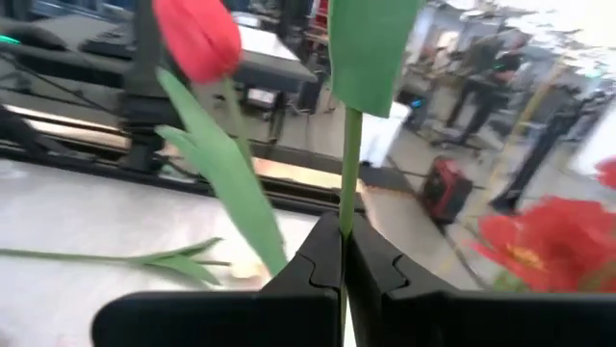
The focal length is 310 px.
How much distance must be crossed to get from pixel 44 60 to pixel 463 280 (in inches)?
81.73

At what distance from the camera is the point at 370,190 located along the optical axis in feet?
8.371

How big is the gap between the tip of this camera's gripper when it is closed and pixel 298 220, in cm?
41.2

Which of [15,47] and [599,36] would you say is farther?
[599,36]

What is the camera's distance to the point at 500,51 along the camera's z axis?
377.7cm

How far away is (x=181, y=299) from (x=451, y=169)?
2625 mm

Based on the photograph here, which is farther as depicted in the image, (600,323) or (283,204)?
(283,204)

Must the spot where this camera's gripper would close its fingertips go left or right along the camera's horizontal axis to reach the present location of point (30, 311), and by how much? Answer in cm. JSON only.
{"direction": "left", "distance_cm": 26.4}

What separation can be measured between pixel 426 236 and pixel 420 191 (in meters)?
0.689

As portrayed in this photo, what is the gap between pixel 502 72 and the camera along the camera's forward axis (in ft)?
12.399

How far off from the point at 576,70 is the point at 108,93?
15.345 feet

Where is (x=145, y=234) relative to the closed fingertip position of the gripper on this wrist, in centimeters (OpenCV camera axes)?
(-22.3, 5.8, 28.5)

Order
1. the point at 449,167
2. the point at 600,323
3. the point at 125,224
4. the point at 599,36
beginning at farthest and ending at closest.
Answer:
the point at 599,36, the point at 449,167, the point at 125,224, the point at 600,323

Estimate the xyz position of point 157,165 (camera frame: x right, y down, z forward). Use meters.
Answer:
(-0.246, -0.015, 0.490)

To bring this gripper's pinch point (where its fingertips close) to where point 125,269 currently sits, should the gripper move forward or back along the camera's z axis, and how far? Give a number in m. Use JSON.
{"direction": "forward", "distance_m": 0.231}

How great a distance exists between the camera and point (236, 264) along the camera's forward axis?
15.35 inches

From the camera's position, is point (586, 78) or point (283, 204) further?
point (586, 78)

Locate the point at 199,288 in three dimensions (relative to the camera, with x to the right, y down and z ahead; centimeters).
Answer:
(-12.6, 12.7, 34.5)

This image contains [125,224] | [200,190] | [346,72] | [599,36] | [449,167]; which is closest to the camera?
[346,72]

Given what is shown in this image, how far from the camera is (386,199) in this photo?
251.4 centimetres

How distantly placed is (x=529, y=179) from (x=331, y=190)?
115.06 inches

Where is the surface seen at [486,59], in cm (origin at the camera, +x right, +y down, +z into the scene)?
(217.7, -144.4, 385.6)

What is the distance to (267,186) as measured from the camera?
0.560 meters

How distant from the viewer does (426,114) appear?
4313 millimetres

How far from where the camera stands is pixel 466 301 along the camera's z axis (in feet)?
0.116

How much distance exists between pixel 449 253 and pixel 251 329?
7.420ft

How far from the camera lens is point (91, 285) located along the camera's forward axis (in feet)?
1.026
